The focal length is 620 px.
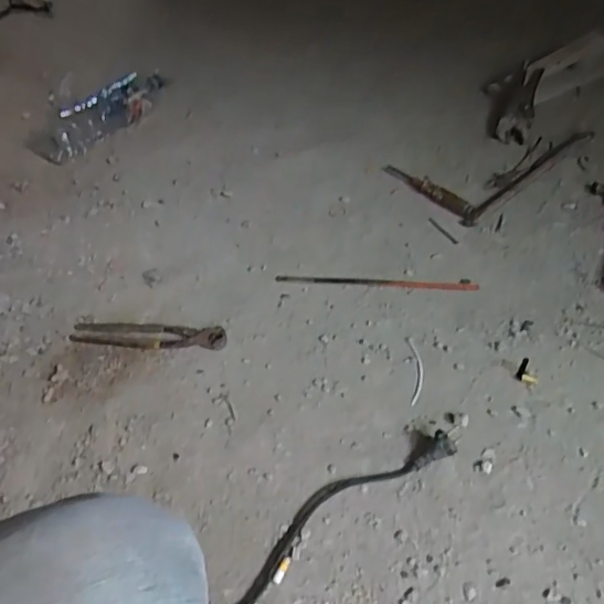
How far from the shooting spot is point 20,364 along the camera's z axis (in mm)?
847

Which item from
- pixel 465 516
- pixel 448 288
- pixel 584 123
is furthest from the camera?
pixel 584 123

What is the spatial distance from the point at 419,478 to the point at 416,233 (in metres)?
0.449

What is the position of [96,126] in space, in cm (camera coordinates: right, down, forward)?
(-40.8, -34.9, 122.7)

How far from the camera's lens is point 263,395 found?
31.80 inches

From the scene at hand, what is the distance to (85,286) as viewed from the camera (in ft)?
3.148

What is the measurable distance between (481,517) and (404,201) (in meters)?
0.566

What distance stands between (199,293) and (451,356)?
382 mm

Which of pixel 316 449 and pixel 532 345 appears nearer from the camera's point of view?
pixel 316 449

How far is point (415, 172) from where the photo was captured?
111.3cm

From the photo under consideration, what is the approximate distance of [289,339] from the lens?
0.872 meters

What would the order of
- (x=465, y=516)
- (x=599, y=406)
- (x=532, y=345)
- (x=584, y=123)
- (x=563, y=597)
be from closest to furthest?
(x=563, y=597)
(x=465, y=516)
(x=599, y=406)
(x=532, y=345)
(x=584, y=123)

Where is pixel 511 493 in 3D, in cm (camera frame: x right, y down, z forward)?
(23.7, 21.6, 69.6)

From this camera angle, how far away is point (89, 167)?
3.864ft

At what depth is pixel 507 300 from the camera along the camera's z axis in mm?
892

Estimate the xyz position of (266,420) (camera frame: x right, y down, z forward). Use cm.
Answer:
(-4.5, 15.0, 78.2)

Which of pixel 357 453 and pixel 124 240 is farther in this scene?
pixel 124 240

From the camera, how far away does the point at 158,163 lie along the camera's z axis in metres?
1.180

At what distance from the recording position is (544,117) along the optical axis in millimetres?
1204

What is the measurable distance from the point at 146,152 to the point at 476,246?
0.653 m

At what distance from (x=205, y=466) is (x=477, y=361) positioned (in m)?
0.383

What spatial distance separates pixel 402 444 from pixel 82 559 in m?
0.528
